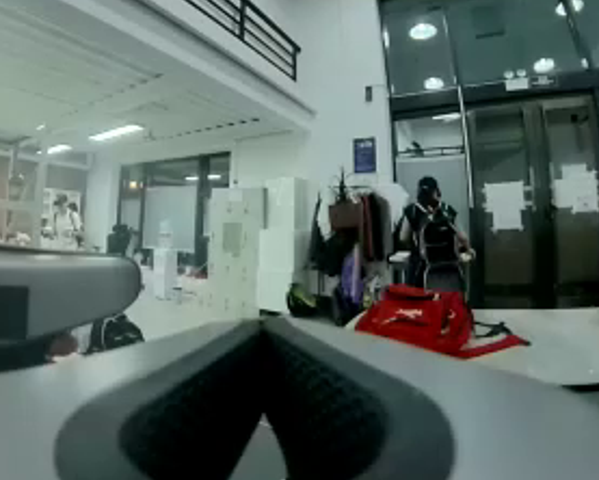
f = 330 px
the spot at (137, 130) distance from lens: 3.6 m
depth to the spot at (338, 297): 3.6 m
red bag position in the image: (429, 321)
